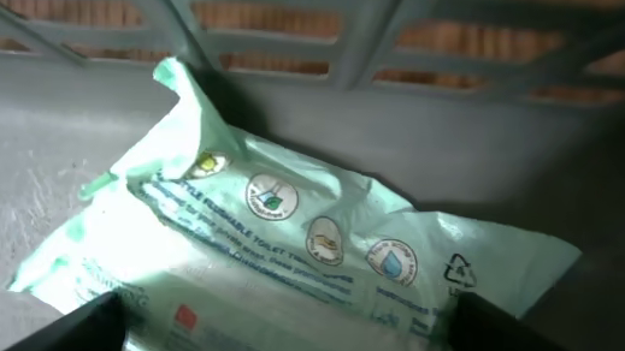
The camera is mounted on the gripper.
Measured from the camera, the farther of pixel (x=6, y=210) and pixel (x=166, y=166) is pixel (x=6, y=210).
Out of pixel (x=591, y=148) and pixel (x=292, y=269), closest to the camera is pixel (x=292, y=269).
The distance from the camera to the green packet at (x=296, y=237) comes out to nine centimetres.
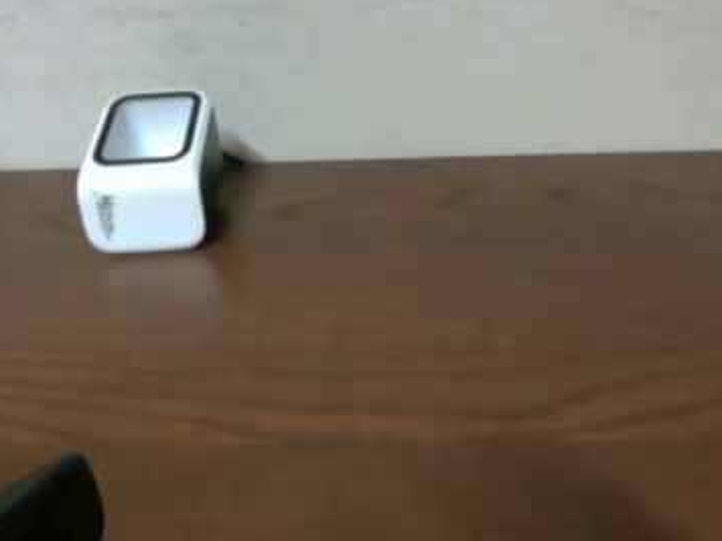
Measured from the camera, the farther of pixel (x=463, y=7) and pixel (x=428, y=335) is pixel (x=463, y=7).
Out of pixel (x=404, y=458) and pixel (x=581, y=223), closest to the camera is pixel (x=404, y=458).
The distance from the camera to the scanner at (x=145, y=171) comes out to forty-six centimetres.
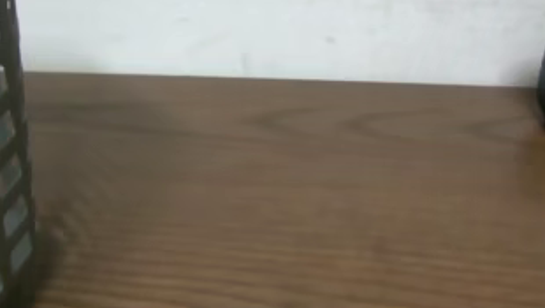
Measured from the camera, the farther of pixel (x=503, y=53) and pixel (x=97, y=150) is pixel (x=503, y=53).
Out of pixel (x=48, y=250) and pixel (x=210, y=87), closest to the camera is pixel (x=48, y=250).
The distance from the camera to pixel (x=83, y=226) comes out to forty centimetres.
